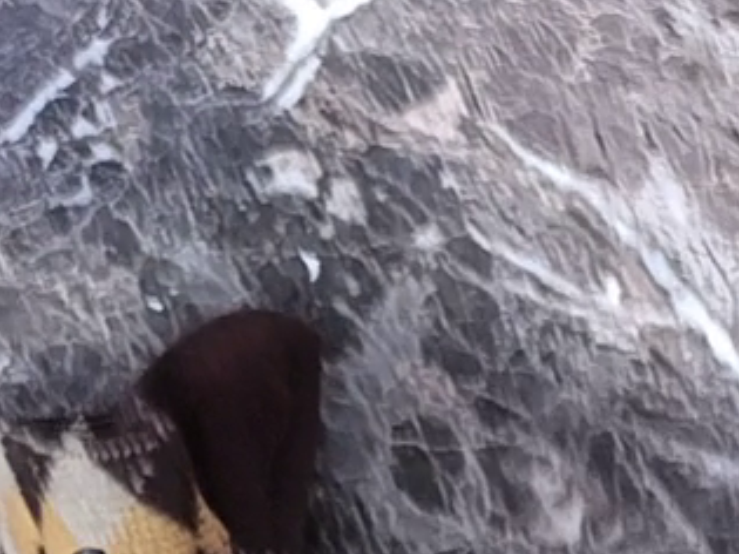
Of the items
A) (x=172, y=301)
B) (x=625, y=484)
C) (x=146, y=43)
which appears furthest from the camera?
(x=146, y=43)

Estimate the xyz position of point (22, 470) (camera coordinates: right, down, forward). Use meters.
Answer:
(-0.064, 0.036, 0.136)

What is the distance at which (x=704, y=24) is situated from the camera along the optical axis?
6.93 inches

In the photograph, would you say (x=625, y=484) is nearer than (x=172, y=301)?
Yes

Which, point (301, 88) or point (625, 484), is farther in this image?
point (301, 88)

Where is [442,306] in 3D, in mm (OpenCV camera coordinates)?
(15, 6, 164)

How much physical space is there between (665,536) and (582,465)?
0.02 metres

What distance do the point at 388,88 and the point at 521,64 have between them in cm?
3.1

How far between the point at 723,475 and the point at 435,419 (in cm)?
6.0

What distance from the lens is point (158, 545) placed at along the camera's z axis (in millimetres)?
120

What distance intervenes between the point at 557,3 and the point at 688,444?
0.10 metres

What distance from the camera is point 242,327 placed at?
0.15 meters

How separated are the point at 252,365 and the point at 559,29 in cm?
10.5

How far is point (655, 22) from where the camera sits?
7.00 inches

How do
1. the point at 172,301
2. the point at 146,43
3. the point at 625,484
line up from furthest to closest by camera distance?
1. the point at 146,43
2. the point at 172,301
3. the point at 625,484

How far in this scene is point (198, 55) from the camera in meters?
0.19

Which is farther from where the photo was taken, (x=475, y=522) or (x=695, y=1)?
(x=695, y=1)

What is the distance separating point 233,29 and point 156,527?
0.12 m

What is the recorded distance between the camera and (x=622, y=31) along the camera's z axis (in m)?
0.18

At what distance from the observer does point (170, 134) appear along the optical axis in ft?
0.60

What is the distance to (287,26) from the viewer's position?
0.622ft

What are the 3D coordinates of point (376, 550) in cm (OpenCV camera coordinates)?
(0.2, 5.3, 15.0)

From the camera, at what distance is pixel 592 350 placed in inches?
6.17
